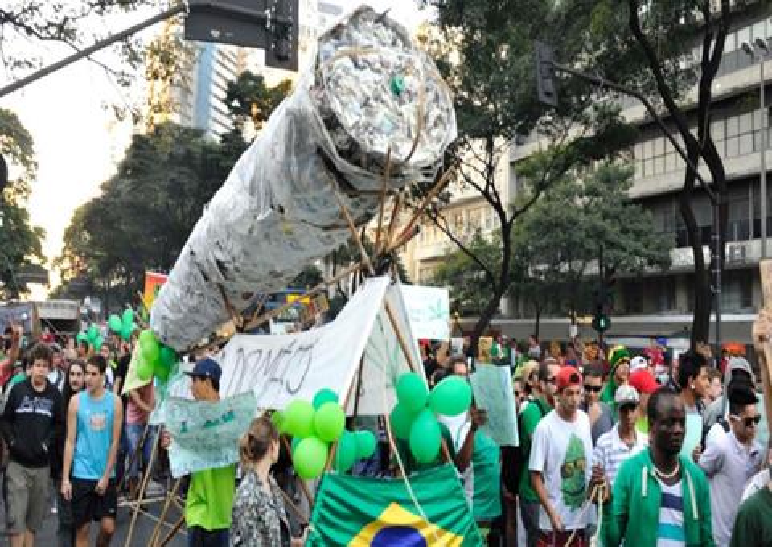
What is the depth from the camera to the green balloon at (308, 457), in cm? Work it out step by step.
Edge pixels: (311, 435), (311, 479)
Real size parallel to the image plane ≈ 21.6 cm
Apparent size = 479 − 435 = 44 px
Focal length ≈ 890 px
Distance = focal length × real size / apparent size = 890 × 21.6 / 44 = 436.9 cm
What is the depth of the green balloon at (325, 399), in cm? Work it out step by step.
Edge pixels: (312, 402), (337, 394)
Real size parallel to the image plane ≈ 13.8 cm
Apparent size = √((337 − 312)² + (402 − 394)²) = 26 px
Distance = focal length × real size / apparent size = 890 × 13.8 / 26 = 472.4 cm
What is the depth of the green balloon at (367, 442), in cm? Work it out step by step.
Edge pixels: (366, 429), (366, 458)
Real size parallel to the image plane ≈ 16.4 cm
Apparent size = 458 − 429 = 29 px
Distance = focal length × real size / apparent size = 890 × 16.4 / 29 = 503.3 cm
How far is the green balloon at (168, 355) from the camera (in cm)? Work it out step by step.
Edge pixels: (167, 346), (167, 369)
Real size parallel to the image plane ≈ 19.9 cm
Apparent size = 369 − 346 = 23 px
Distance = focal length × real size / apparent size = 890 × 19.9 / 23 = 770.0 cm
